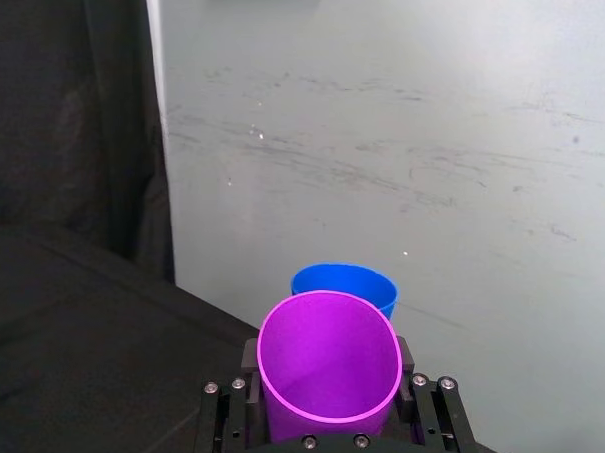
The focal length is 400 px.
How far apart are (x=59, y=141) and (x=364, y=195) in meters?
0.596

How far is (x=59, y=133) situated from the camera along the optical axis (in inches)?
29.55

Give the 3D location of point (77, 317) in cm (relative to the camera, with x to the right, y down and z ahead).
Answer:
(-27.7, 11.2, 47.6)

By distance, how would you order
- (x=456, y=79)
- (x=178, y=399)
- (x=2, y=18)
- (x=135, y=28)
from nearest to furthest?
(x=178, y=399)
(x=456, y=79)
(x=2, y=18)
(x=135, y=28)

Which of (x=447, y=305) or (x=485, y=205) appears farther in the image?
(x=447, y=305)

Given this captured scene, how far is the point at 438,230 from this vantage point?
601 millimetres

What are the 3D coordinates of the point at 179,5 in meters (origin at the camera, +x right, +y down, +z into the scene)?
(-0.259, -0.465, 0.817)

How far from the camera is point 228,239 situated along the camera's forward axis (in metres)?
0.905

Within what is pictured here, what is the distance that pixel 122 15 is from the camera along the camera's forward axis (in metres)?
0.790

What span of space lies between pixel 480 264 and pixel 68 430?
533 mm

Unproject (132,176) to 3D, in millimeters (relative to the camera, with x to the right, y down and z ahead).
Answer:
(-391, -115, 897)

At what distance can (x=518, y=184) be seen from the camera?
520 millimetres

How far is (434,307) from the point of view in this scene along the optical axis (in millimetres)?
636

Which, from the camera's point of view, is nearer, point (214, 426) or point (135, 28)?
point (214, 426)

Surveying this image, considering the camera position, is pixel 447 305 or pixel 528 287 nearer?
pixel 528 287

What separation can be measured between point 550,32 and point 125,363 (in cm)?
60.6

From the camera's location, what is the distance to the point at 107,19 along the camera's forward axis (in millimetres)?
767

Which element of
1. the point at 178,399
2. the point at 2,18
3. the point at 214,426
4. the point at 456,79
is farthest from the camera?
the point at 2,18

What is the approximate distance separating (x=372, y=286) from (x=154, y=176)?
0.817 metres

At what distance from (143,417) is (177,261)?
2.424 ft

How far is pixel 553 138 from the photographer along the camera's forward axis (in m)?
0.485

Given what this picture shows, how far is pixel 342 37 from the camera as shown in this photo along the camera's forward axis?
61.7 cm

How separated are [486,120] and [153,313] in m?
0.502
